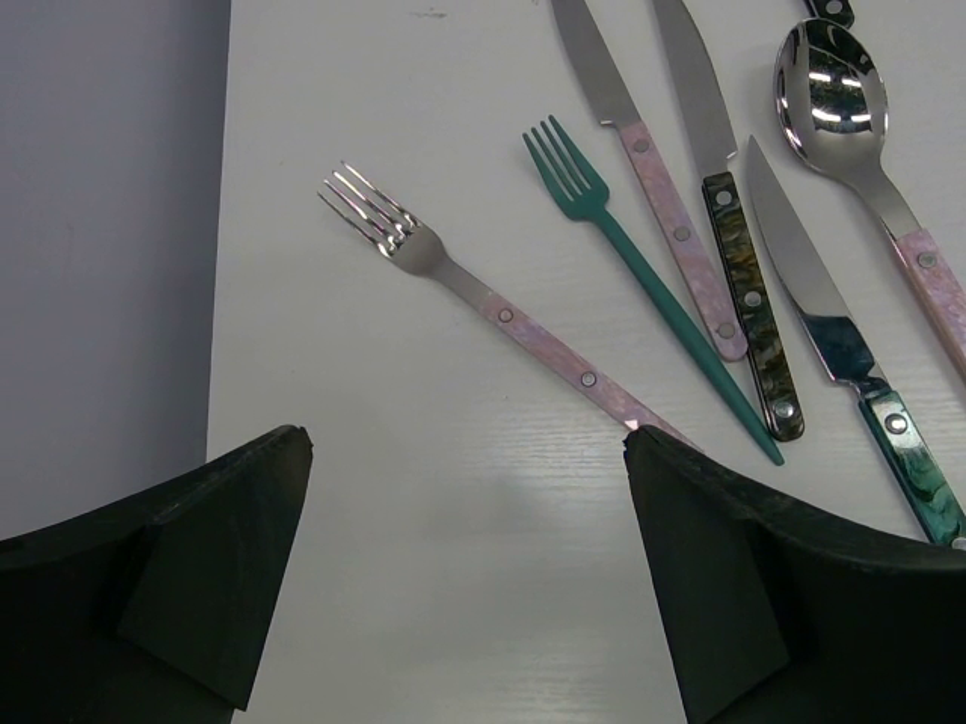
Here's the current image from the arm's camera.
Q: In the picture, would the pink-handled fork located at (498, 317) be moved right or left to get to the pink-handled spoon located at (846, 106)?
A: Right.
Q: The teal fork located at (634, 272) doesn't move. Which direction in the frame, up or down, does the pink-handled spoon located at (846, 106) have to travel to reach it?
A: Down.
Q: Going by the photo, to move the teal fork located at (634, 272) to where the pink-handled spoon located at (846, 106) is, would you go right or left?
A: Right.
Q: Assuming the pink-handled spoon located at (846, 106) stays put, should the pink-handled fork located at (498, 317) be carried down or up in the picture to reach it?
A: Up.
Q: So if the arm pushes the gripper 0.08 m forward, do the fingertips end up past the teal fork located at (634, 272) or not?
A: No.
